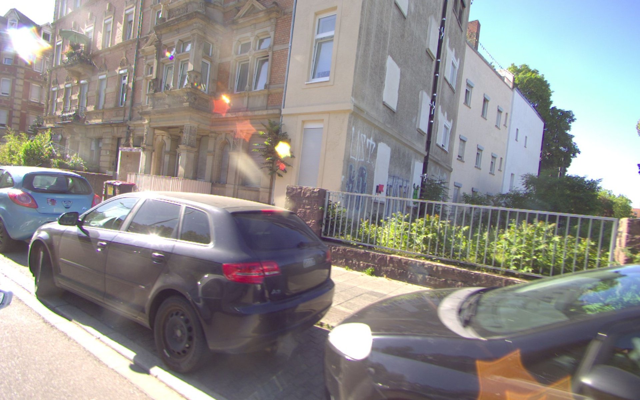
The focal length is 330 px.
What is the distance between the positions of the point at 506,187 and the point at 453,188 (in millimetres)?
10190

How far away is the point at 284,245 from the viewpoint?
2929 mm

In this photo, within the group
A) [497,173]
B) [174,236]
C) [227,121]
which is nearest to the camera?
[174,236]

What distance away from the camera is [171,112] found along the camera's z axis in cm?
1381

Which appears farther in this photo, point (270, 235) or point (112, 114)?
point (112, 114)

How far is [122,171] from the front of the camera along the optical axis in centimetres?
1842

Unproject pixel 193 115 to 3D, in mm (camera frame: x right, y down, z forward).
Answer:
(-5280, -3705, 13550)

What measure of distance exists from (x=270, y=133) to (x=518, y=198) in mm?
18771

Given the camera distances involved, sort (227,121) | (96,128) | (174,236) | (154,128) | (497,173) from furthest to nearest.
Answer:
(497,173) > (96,128) > (154,128) > (227,121) > (174,236)

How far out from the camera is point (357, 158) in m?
11.2

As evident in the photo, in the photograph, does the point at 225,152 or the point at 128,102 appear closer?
the point at 225,152

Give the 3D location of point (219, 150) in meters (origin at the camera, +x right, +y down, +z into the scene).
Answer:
(-4.49, -2.47, 14.42)

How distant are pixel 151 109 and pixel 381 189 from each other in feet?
36.3

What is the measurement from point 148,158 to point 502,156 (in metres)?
26.6

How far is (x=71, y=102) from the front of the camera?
23.8 m

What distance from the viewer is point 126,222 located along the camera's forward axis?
131 inches

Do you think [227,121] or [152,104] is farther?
[152,104]

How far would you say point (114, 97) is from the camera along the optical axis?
1989cm

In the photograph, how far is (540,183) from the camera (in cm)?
2314

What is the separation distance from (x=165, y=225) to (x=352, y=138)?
800 centimetres

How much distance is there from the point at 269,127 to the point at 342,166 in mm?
3581

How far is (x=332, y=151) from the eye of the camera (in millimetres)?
10743

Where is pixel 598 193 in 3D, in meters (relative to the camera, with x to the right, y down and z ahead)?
(18.09, -0.98, 21.46)
